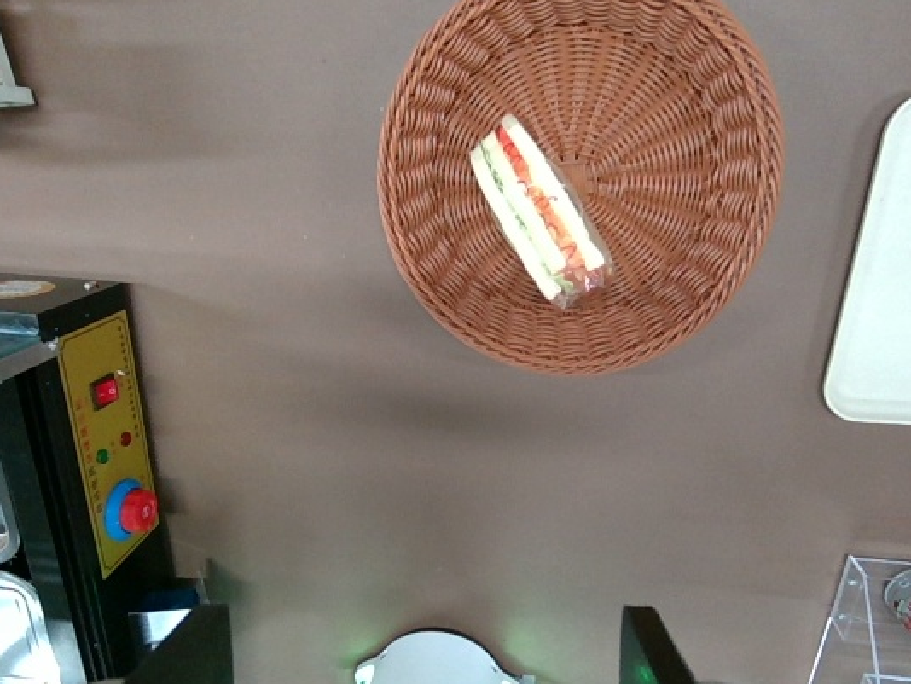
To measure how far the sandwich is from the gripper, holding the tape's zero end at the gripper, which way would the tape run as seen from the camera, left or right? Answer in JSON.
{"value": "right"}
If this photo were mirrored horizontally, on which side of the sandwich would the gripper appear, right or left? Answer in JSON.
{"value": "right"}
